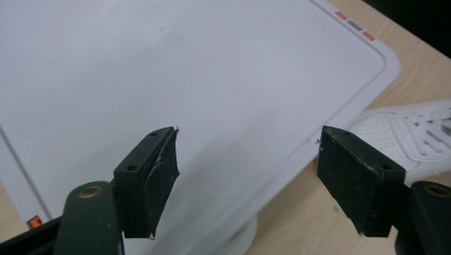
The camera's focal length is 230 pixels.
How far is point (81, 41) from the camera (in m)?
0.16
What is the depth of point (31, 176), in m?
0.12
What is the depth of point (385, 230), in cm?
7.1
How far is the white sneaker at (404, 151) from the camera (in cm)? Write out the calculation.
Physical span: about 9.0 cm
Endpoints: (398, 107), (409, 180)
Span in the image = sqrt((409 - 398)^2 + (180 - 107)^2) = 74 px
Distance from the camera = focal length * physical span / span in the image = 230 * 9.0 / 74 = 28.0 cm
